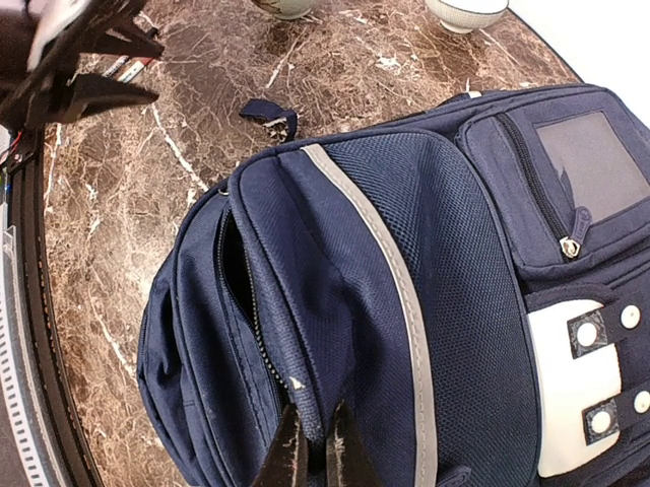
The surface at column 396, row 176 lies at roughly 0.172 m from the camera.
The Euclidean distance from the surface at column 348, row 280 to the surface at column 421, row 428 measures 0.065 m.
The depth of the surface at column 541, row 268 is 0.180 m.
